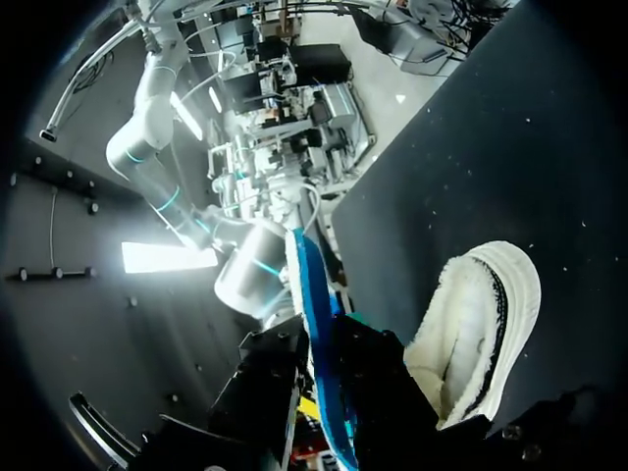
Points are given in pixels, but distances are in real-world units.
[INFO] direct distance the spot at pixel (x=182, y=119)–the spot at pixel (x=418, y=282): 4892 millimeters
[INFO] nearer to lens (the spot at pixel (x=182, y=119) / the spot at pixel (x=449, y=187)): the spot at pixel (x=449, y=187)
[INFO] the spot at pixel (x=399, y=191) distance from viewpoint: 243 millimeters
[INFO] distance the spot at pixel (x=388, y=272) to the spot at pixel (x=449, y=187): 219 millimeters
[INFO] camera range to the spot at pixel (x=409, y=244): 253 millimeters
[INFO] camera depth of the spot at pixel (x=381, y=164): 269 millimeters
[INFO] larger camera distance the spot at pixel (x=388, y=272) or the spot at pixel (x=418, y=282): the spot at pixel (x=388, y=272)
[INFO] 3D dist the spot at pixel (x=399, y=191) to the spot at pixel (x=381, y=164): 55 millimeters
